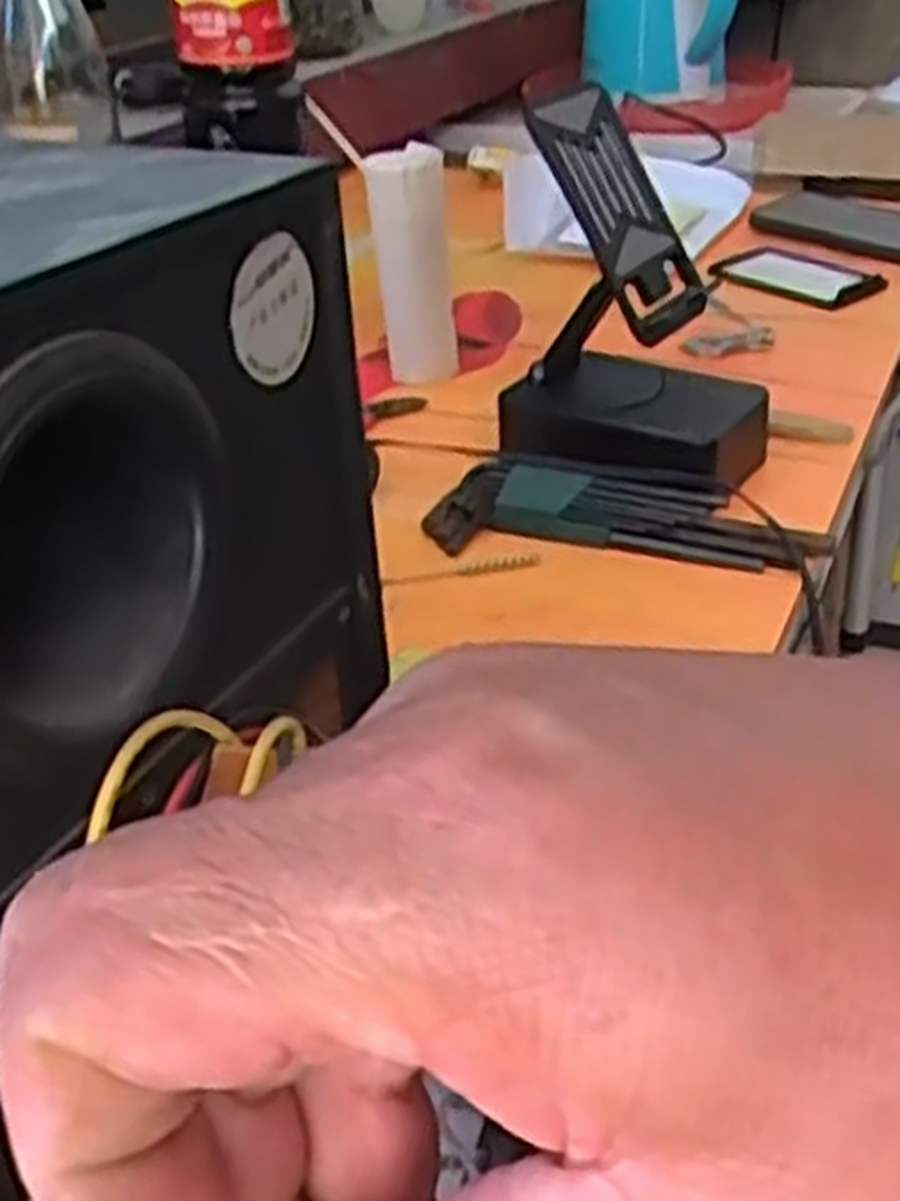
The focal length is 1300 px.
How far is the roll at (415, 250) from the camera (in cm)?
74.1
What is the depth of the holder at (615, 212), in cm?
61.9
